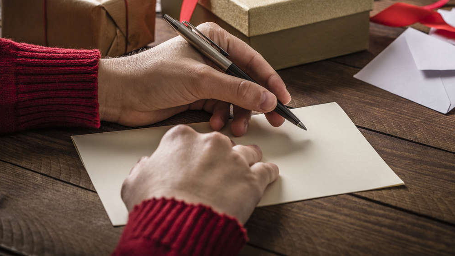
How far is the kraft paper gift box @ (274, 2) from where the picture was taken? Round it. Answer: 66 centimetres
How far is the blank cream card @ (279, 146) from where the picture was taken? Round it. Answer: 58 centimetres
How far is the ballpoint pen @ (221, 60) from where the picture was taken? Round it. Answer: 60 centimetres
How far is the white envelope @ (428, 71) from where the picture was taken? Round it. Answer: 67 centimetres
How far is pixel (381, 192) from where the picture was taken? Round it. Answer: 55 centimetres
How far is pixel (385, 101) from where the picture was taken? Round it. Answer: 64 centimetres
